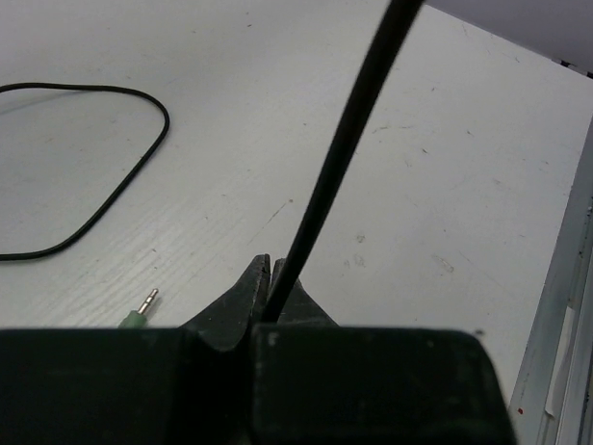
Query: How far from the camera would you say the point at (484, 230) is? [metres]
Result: 0.248m
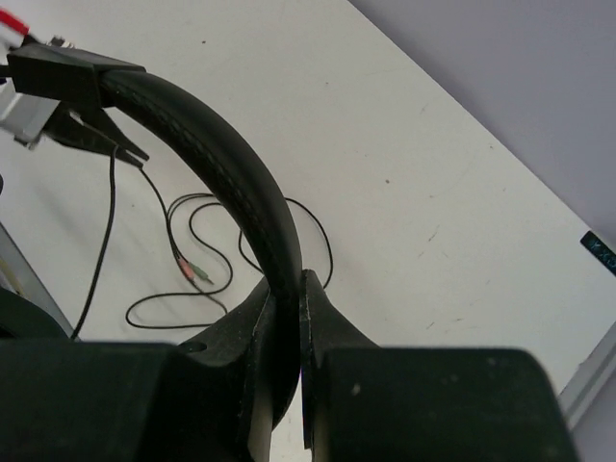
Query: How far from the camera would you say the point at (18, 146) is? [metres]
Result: 0.555m
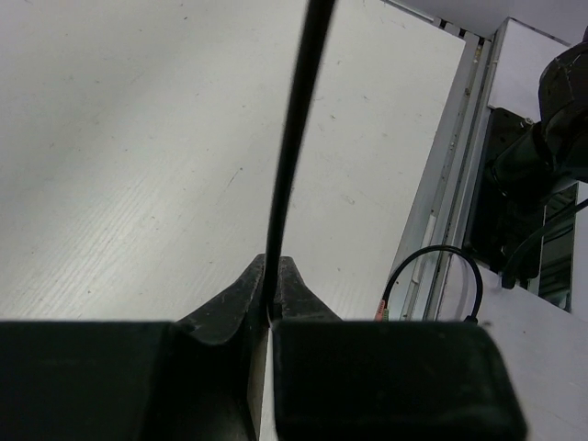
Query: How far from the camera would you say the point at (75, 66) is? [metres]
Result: 0.335m
